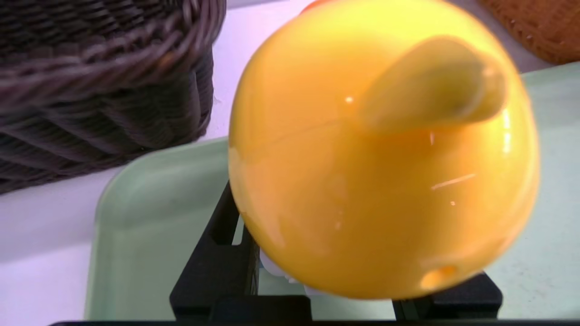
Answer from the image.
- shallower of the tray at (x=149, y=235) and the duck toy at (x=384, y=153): the duck toy
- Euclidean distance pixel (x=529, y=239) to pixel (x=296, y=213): 15.6 centimetres
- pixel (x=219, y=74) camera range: 23.9 centimetres
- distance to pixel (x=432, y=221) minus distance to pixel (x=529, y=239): -8.6 centimetres
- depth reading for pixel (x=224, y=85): 23.1 centimetres
